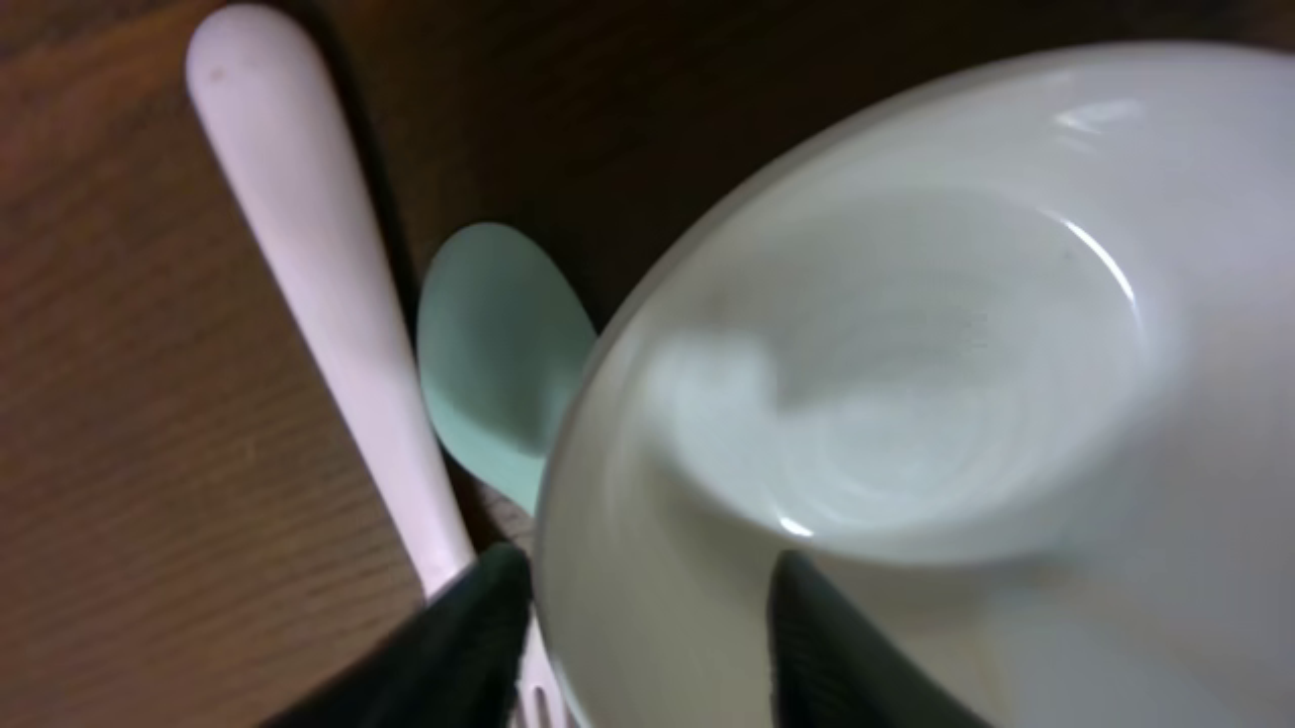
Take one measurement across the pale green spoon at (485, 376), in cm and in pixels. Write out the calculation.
True size ≈ 4.3 cm
Opposite edges: (457, 459), (533, 243)
Size in the image = √((533 − 457)² + (459 − 243)²) = 229 px
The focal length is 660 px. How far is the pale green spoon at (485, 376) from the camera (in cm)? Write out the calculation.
Depth = focal length × true size ÷ size in the image = 660 × 4.3 ÷ 229 = 12.4 cm
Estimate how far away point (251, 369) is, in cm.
12.3
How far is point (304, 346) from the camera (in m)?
0.121
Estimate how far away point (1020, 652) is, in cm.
11.5
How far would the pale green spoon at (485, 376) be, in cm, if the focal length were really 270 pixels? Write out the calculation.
Depth = focal length × true size ÷ size in the image = 270 × 4.3 ÷ 229 = 5.1 cm
